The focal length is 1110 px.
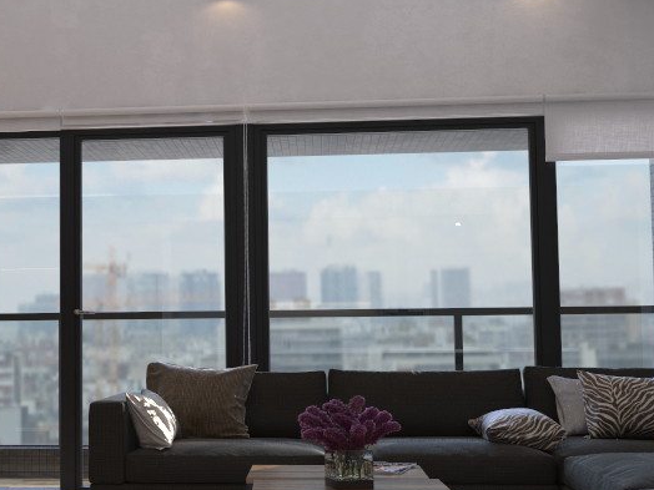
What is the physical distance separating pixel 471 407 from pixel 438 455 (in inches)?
28.5

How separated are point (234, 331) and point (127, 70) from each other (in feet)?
5.21

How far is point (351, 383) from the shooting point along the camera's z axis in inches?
220

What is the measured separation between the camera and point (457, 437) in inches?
214

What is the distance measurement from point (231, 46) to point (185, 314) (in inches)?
60.1

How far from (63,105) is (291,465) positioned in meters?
2.81

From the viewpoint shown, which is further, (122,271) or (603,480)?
(122,271)

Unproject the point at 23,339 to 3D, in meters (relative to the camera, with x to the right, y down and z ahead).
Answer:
(-1.72, 0.54, 6.12)

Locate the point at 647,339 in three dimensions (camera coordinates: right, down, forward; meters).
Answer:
(1.71, 0.51, 6.17)

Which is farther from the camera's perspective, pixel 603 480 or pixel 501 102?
pixel 501 102

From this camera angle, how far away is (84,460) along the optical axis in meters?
6.09

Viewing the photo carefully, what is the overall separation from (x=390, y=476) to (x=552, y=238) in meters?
2.53

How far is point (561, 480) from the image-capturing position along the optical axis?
483 cm

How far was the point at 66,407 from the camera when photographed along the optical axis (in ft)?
19.9

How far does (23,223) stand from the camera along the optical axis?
6.17 metres

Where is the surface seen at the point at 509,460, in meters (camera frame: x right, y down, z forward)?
(0.77, 0.92, 4.82)

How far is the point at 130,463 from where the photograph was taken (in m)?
4.79

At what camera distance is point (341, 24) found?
6212 millimetres

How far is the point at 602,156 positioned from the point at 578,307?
2.70 ft

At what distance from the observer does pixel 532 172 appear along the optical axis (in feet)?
20.4
